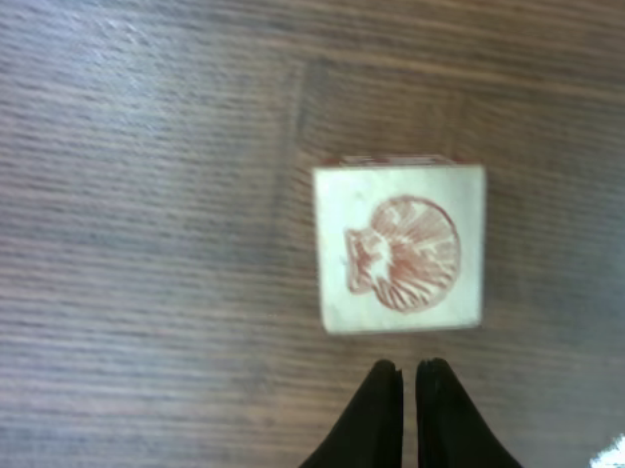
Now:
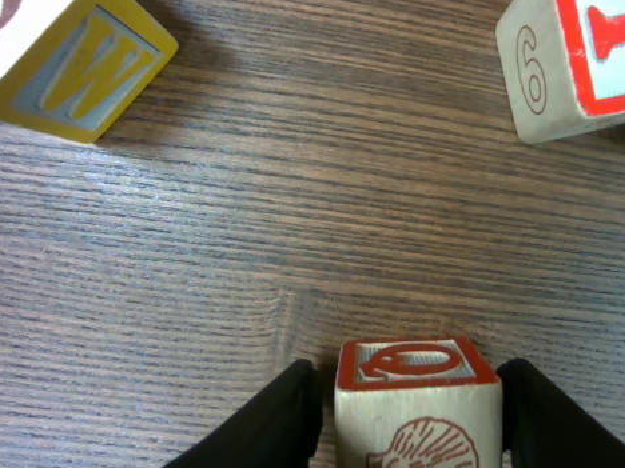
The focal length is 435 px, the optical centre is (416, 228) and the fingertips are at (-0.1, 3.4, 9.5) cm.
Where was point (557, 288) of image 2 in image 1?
[578, 65]
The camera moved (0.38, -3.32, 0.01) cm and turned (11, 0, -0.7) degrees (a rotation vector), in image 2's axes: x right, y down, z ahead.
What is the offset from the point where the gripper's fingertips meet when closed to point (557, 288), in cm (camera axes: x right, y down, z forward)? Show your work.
Same point in image 1: (578, 65)
Lens distortion: small
Corrected for the turn = (578, 65) rotated by (-11, 0, 0.7) degrees = (571, 157)
Disparity in y = 157 − 288 = -131 px
Pixels from centre = 157 − 228 = -71 px
Depth = (focal length × move down − pixels from centre × move ahead) ÷ disparity = (435 × (-3.32) − (-71) × 0.01) ÷ (-131) = (-1444.2 − (-0.71)) ÷ (-131) = -1443.49 ÷ (-131) = 11.0 cm
Right of the camera = (x − centre x) × depth ÷ focal length = (557 − 416) × 11.0 ÷ 435 = 3.6 cm
Down from the camera = (y − centre y) × depth ÷ focal length = (288 − 228) × 11.0 ÷ 435 = 1.5 cm
Offset = (right, down, depth) − fingertips = (3.6, 1.5, 11.0) − (-0.1, 3.4, 9.5) = (3.7, -1.9, 1.5) cm
Between the fingers? no
